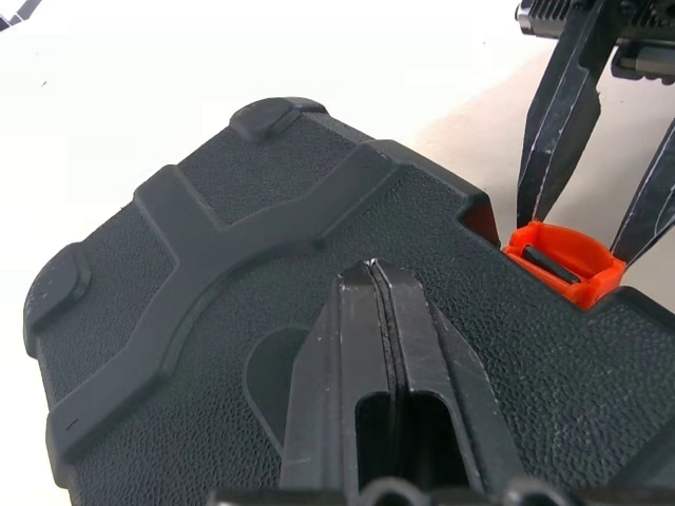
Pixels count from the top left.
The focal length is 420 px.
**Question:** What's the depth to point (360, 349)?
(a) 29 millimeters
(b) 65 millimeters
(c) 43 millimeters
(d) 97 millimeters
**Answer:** (b)

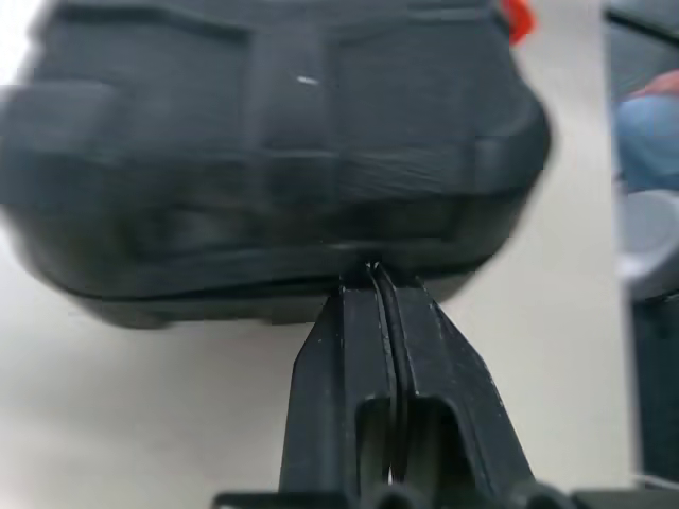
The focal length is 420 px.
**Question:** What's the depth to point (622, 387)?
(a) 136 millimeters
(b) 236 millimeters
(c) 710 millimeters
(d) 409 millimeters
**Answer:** (a)

